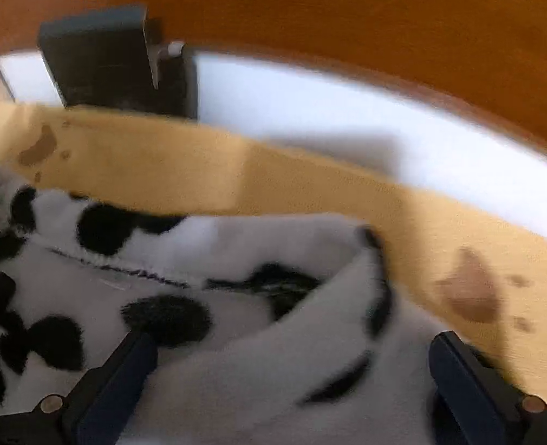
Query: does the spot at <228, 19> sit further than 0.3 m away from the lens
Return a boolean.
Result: False
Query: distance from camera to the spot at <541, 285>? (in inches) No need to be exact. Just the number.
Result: 6
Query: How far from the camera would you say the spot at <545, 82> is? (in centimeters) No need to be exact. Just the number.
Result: 11
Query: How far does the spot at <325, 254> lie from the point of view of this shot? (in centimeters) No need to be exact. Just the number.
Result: 12
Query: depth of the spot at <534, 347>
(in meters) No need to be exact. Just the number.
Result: 0.12
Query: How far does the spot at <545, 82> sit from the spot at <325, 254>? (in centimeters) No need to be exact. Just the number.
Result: 13
